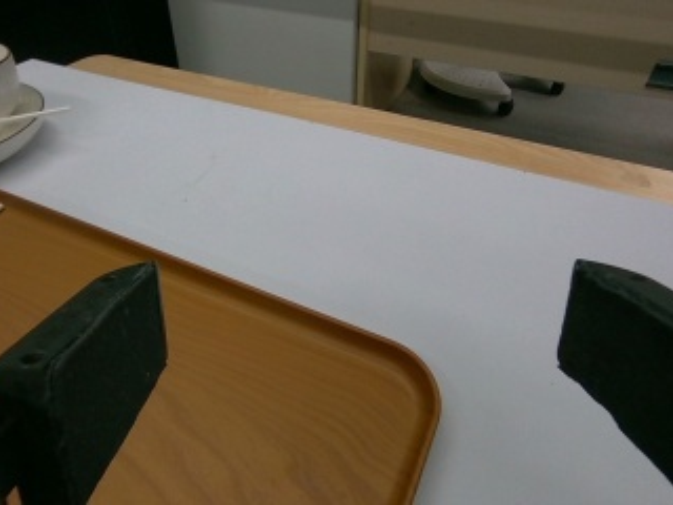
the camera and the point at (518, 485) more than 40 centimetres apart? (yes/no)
No
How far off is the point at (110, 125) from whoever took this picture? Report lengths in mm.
Depth: 435 millimetres.
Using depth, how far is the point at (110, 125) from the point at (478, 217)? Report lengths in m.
Around 0.351 metres, point to point.
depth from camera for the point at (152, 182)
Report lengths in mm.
The depth is 363 millimetres.
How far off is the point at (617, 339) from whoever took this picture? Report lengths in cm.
It's 8.0 centimetres away.
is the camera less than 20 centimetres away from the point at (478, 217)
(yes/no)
No
